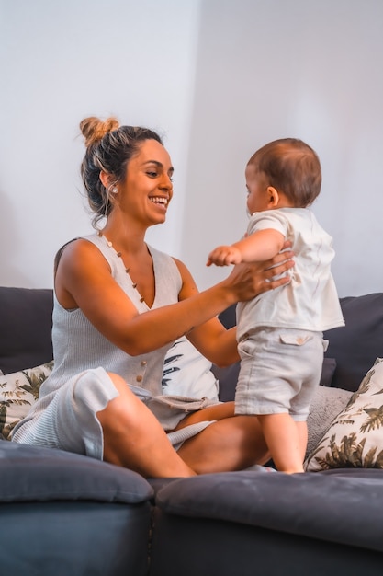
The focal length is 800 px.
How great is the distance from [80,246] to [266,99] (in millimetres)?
1600

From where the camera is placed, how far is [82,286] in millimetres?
1931

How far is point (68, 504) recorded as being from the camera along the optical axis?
4.61 ft

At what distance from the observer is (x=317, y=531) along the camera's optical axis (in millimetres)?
1282

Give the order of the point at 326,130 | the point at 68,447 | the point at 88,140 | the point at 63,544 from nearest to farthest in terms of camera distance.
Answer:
the point at 63,544, the point at 68,447, the point at 88,140, the point at 326,130

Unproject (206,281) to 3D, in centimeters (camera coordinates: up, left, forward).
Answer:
(3, -6, 343)

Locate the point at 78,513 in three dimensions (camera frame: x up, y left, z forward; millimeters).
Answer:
(-394, 197, 1401)

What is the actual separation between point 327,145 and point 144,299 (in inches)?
52.1

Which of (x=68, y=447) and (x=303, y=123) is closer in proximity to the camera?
(x=68, y=447)

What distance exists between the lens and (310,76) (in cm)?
322

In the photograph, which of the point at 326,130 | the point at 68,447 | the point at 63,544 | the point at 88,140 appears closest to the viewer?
the point at 63,544

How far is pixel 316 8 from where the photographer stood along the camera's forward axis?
322cm

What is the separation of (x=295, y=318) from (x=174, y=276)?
23.7 inches

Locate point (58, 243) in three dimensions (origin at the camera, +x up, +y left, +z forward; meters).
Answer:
(0.19, 0.57, 3.45)

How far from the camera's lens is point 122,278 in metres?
2.09

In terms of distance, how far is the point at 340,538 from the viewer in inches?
49.9

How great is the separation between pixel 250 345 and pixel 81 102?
2005 millimetres

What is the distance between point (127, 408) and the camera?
1608mm

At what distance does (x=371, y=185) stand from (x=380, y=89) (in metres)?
0.37

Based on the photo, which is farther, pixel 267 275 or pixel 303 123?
pixel 303 123

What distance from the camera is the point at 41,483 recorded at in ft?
4.51

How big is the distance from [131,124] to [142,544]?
7.56 feet

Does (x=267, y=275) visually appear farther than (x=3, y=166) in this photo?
No
